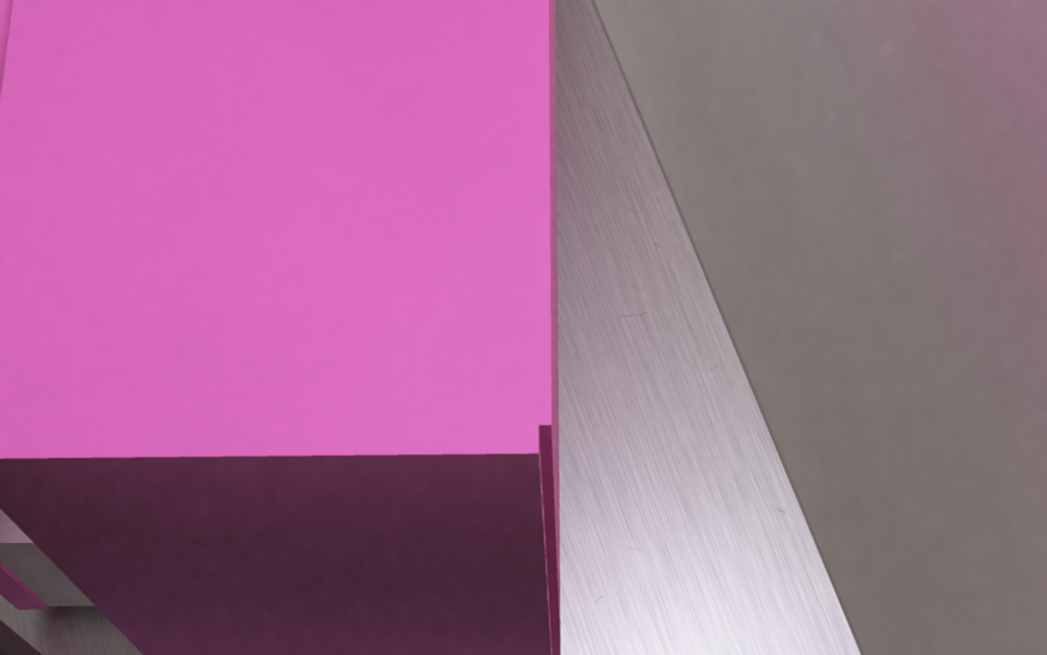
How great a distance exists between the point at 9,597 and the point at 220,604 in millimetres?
134

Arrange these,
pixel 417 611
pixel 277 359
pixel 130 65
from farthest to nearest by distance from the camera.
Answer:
pixel 417 611
pixel 130 65
pixel 277 359

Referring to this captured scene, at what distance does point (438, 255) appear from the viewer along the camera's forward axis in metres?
0.519

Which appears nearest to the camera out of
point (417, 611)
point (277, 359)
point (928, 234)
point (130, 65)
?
point (277, 359)

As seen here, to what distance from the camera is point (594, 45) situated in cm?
87.2

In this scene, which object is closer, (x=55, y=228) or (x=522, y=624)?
(x=55, y=228)

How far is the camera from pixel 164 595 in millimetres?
633

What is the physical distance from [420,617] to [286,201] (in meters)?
0.199

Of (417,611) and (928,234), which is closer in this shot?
(417,611)

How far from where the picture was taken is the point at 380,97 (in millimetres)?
540

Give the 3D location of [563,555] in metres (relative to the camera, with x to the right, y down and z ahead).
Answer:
(0.017, 0.097, 0.774)

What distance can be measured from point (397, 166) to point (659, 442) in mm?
296

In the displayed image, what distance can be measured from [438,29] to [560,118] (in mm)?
312

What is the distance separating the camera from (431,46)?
54.6 cm

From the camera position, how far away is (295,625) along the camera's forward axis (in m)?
0.672

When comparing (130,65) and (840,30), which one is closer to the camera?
(130,65)

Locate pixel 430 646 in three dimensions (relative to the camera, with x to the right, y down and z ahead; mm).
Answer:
(-36, 124, 704)

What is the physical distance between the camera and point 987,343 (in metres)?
0.914

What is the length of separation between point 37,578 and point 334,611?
0.451ft

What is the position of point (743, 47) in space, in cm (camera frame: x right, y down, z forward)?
(14.4, -18.4, 119.0)

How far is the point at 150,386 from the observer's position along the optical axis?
0.505 m

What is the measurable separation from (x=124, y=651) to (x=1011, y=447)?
0.455 meters

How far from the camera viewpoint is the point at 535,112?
21.11 inches
